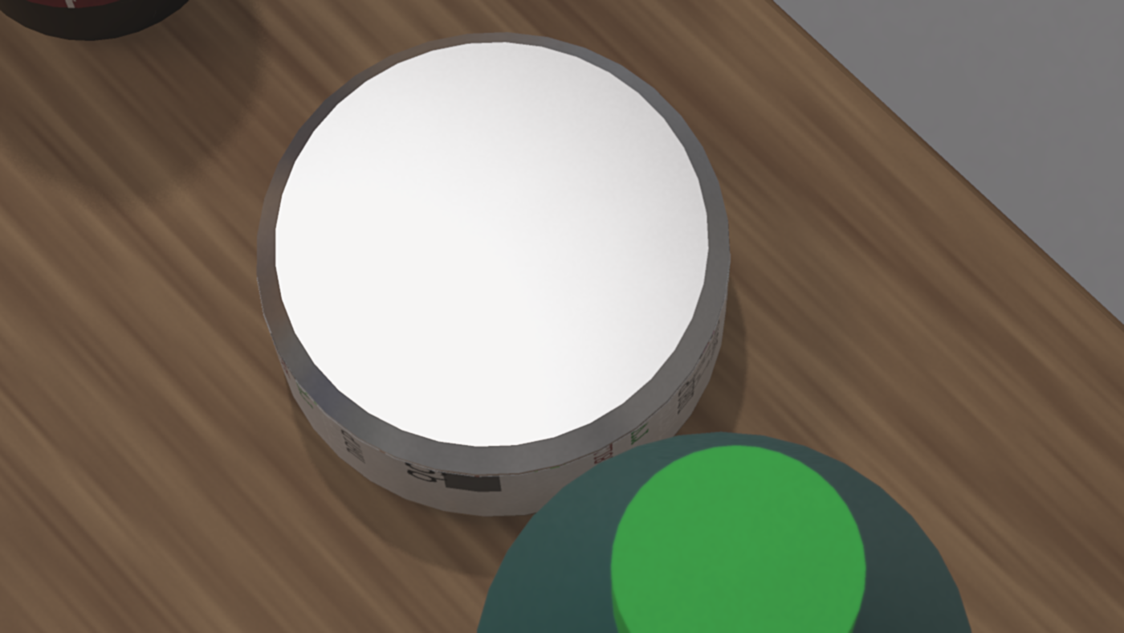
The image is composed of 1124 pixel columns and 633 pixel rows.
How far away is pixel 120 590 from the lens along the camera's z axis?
0.530 meters

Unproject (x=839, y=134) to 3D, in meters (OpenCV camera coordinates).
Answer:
(0.054, -0.035, 0.558)

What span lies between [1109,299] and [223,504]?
3.013 ft

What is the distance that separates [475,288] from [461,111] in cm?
3.4

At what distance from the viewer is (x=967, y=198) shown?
0.553 m

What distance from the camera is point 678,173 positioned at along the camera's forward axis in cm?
51.8

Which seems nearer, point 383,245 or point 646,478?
point 646,478

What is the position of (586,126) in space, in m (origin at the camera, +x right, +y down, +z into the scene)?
(0.004, -0.034, 0.522)

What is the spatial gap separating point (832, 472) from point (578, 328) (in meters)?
0.119

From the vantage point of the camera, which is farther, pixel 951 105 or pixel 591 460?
pixel 951 105

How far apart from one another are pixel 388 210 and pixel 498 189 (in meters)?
0.020

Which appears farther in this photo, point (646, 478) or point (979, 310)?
point (979, 310)

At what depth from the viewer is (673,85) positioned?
1.845 feet

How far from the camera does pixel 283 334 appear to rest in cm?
51.2

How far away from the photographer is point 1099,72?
56.44 inches

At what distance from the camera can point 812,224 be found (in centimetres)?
55.2

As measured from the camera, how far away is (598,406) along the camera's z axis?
50.4 cm
